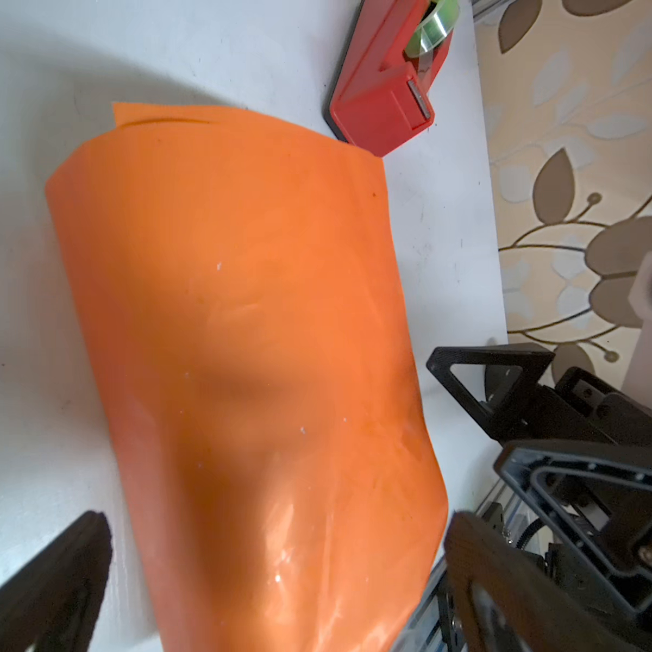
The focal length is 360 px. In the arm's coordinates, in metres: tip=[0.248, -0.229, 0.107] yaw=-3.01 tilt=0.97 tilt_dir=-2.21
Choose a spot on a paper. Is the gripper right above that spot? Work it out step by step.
Paper: at (245, 338)
Where the gripper would land: (222, 515)
Error right in the image: about 0.002 m
Error up in the image: about 0.050 m
Image right, in the arm's axes = (cos(yaw), sin(yaw)) = (cos(-3.01), sin(-3.01)) = (-0.991, -0.131)
Image up, in the arm's axes = (-sin(yaw), cos(yaw)) = (0.131, -0.991)
Move = error right * image right + error up * image up = 0.002 * (-0.991, -0.131) + 0.050 * (0.131, -0.991) = (0.005, -0.050) m
Goal = tip + move = (0.248, -0.229) + (0.005, -0.050) = (0.253, -0.279) m
Distance to move = sqrt(0.005^2 + (-0.050)^2) = 0.050 m
Lined up (within 0.02 m)? 0.050 >= 0.02, so no
